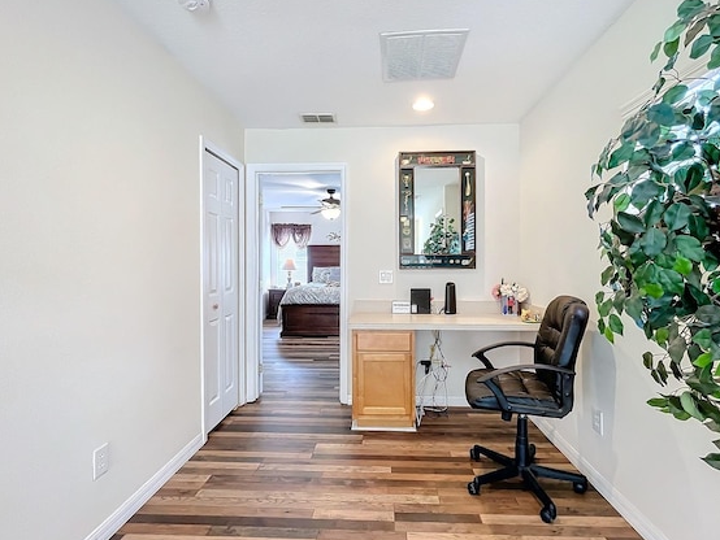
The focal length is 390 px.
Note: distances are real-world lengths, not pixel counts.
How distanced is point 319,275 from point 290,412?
542 cm

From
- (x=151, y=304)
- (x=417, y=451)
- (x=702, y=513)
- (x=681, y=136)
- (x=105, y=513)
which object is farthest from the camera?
(x=417, y=451)

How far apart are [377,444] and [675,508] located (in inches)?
63.8

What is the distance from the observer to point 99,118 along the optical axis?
68.8 inches

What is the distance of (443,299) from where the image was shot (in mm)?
3343

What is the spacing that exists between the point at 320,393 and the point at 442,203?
6.89ft

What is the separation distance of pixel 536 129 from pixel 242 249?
8.46 feet

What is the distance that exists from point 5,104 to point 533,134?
3057 millimetres

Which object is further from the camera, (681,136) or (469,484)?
(469,484)

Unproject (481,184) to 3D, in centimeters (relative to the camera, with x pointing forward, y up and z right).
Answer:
(333, 74, 106)

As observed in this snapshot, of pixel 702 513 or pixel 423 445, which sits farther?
pixel 423 445

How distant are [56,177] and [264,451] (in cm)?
194

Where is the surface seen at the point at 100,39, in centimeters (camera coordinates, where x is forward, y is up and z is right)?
(176, 102, -114)

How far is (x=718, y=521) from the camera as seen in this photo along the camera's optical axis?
4.33 feet

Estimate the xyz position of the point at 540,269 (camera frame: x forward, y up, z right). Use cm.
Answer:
(285, 0, 135)

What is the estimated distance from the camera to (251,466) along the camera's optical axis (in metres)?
2.37

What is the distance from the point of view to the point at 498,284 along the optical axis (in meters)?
3.30

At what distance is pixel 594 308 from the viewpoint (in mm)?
2117

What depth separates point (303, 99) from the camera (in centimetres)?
283

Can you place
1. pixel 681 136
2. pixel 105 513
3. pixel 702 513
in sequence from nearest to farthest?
pixel 681 136
pixel 702 513
pixel 105 513

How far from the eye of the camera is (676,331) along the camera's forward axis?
881 millimetres

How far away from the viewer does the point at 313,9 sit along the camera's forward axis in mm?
1848

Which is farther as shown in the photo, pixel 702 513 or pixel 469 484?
pixel 469 484
